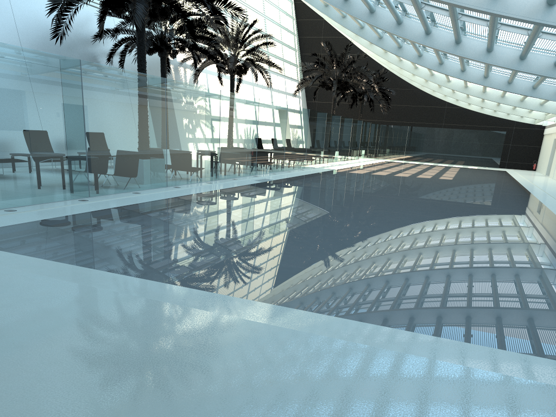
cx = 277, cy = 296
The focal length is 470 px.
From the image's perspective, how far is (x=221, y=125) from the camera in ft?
47.9

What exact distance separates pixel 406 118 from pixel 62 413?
4035 centimetres

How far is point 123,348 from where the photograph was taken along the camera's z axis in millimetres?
3439

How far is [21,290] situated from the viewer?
4.46 metres

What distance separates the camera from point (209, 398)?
9.46 ft

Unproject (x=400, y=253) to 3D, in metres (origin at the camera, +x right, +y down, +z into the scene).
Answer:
(1.83, -0.64, 7.07)

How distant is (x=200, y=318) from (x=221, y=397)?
1.30 metres

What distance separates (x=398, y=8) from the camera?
13565mm

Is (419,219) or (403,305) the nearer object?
(403,305)

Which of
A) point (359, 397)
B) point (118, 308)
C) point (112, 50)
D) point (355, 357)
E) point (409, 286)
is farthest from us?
point (112, 50)

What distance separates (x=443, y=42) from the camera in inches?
570

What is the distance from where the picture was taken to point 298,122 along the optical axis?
818 inches

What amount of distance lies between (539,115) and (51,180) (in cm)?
3024

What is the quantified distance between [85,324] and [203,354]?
1.10 metres

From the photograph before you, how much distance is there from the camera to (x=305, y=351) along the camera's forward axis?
3.58 meters

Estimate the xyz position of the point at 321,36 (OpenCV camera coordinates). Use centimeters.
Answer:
(359, -2138, 3886)

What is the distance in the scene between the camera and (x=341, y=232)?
8.39 meters

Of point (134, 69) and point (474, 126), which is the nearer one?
point (134, 69)

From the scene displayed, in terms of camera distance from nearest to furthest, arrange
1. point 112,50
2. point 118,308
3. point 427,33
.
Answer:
point 118,308
point 427,33
point 112,50

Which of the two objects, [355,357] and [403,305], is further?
[403,305]

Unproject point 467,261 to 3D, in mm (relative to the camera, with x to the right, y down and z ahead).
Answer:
(2736, -500, 6844)

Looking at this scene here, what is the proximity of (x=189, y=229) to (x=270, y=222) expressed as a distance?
1740 mm

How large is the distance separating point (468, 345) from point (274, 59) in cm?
3542
